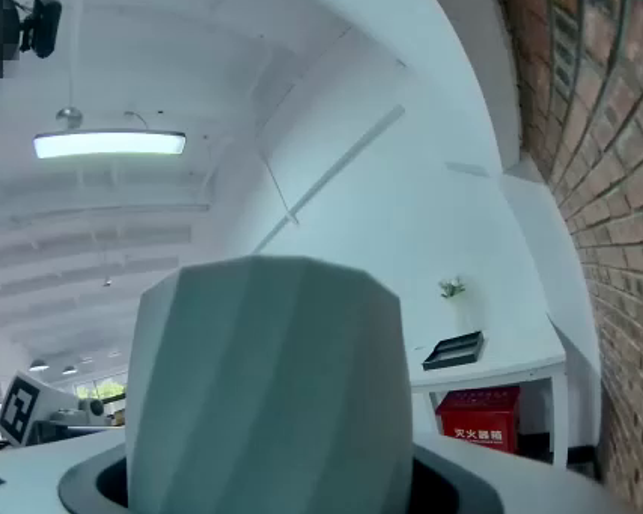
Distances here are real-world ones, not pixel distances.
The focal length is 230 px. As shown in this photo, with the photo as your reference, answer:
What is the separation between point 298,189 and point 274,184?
13.16 inches

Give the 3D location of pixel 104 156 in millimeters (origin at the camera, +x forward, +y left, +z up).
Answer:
(1714, 2168, 1214)

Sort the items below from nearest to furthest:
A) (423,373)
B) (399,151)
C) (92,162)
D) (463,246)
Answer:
(423,373) → (463,246) → (399,151) → (92,162)

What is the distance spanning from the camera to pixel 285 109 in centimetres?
193.9

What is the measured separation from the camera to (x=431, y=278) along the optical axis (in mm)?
1310

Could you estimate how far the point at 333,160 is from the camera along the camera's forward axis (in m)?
1.678

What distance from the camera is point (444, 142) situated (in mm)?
1097

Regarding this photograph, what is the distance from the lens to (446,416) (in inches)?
32.34

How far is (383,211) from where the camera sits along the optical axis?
1508mm

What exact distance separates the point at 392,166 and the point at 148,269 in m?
4.489

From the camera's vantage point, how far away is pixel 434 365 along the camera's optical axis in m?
0.827

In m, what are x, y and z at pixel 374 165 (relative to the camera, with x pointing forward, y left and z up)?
(1.522, -0.353, 0.605)

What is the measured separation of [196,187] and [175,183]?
0.300m

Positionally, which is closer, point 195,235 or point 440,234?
point 440,234

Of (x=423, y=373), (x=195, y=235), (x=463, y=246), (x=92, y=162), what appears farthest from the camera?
(x=195, y=235)

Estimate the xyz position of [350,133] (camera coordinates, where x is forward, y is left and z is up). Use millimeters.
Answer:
(1569, -216, 856)

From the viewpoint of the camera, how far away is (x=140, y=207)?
2.361m

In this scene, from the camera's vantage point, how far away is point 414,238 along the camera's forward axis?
4.505 ft

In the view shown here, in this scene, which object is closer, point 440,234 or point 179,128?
point 440,234

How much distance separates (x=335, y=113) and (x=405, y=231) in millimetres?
995

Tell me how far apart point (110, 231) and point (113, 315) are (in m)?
2.598

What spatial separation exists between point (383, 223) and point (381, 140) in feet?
1.754

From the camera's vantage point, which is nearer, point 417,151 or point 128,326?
point 417,151
